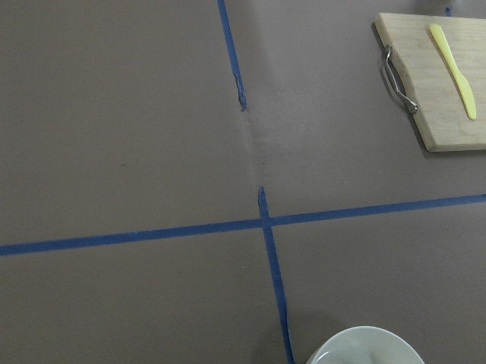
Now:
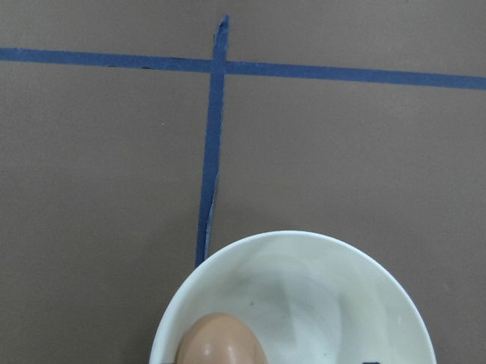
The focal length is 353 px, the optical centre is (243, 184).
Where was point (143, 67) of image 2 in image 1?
[221, 231]
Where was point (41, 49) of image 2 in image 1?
[151, 230]
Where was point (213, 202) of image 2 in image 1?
[287, 313]
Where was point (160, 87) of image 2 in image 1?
[235, 243]
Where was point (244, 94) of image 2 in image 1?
[286, 238]
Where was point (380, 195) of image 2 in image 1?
[375, 287]
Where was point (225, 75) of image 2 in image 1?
[272, 227]
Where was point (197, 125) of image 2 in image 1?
[264, 264]
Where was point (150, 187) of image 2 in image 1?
[248, 312]
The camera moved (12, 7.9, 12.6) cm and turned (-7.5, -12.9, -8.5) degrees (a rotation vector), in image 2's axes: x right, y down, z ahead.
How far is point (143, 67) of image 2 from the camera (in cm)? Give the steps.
Same point in image 1: (221, 231)
Lens distortion: small
Corrected for the turn = (221, 231) rotated by (7.5, 12.9, 8.5) degrees = (297, 187)
Parallax in x = 297 - 143 = 154 px
Pixels from centre = 297 - 243 = 54 px
Depth = (focal length * move right - pixels from centre * move ahead) / parallax = (353 * 12 - 54 * 12.6) / 154 = (4236 - 680.4) / 154 = 3555.6 / 154 = 23.1 cm
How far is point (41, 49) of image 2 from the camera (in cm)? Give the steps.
Same point in image 1: (151, 230)
Lens distortion: small
Corrected for the turn = (151, 230) rotated by (7.5, 12.9, 8.5) degrees = (230, 175)
Parallax in x = 230 - 41 = 189 px
Pixels from centre = 230 - 243 = -13 px
Depth = (focal length * move right - pixels from centre * move ahead) / parallax = (353 * 12 - (-13) * 12.6) / 189 = (4236 - (-163.8)) / 189 = 4399.8 / 189 = 23.3 cm
